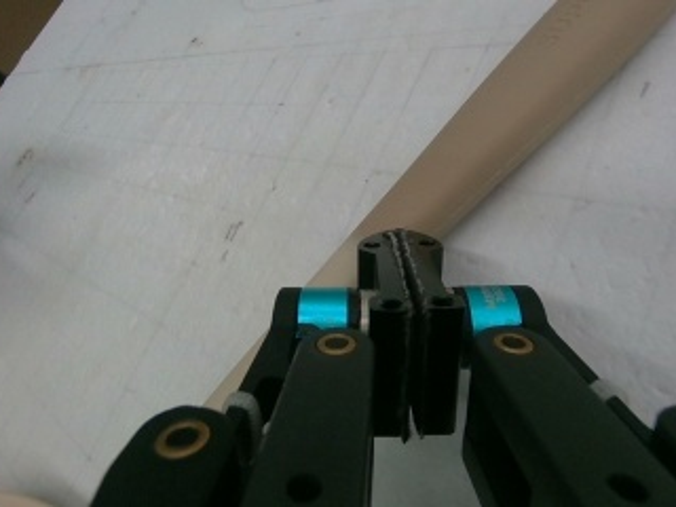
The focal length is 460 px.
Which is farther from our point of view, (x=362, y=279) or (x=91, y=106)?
(x=91, y=106)

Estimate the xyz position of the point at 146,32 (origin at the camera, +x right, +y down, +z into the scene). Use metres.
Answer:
(-0.124, -0.143, 0.298)

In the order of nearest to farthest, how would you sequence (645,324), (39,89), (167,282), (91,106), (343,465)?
(343,465) < (645,324) < (167,282) < (91,106) < (39,89)

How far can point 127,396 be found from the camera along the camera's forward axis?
156 mm

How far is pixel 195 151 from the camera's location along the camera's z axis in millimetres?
201

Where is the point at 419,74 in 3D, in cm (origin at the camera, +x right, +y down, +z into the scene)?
(2.7, -5.8, 14.9)

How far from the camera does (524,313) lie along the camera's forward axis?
2.88 inches

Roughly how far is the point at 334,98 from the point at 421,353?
12.0 cm

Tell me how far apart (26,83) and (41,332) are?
0.299m

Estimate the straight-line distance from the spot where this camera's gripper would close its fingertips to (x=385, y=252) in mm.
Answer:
26

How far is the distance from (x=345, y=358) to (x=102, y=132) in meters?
0.259

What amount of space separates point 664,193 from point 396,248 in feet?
0.193

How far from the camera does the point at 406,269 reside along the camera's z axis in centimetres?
8.3

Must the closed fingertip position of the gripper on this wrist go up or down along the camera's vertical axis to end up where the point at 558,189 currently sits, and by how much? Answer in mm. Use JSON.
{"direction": "up", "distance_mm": 21}

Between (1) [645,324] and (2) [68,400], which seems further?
(2) [68,400]

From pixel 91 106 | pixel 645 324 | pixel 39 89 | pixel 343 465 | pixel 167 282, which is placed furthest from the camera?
pixel 39 89

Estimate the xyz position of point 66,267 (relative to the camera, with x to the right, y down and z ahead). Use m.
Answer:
(-0.128, 0.006, 0.218)

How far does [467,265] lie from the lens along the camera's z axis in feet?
0.365

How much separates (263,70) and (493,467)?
0.184 metres

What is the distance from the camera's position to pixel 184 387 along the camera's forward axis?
14.4 cm

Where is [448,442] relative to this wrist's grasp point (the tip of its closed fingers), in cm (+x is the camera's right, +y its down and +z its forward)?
(1.2, 3.4, -1.6)

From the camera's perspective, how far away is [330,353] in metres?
0.063

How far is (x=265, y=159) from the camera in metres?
0.173

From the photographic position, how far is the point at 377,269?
8.3 cm

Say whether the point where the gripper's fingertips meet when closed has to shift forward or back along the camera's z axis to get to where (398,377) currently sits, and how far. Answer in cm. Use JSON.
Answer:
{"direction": "back", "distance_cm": 4.1}

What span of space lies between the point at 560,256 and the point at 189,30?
248mm

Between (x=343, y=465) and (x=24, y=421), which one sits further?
(x=24, y=421)
